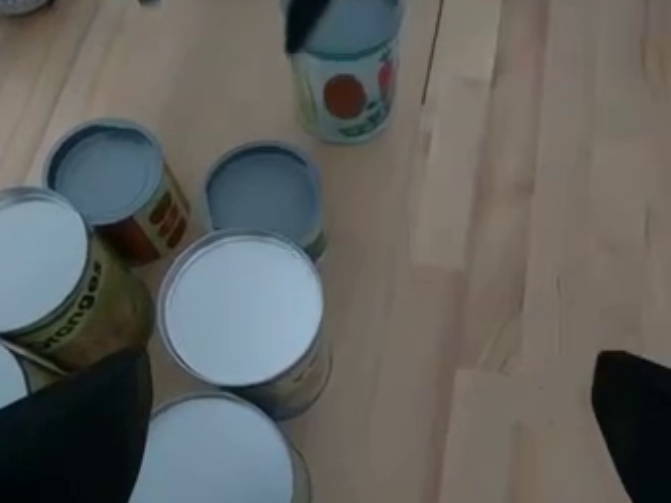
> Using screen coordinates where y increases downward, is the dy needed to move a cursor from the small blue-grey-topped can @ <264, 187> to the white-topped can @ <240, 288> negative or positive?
positive
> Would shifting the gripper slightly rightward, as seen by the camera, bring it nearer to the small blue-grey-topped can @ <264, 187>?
no
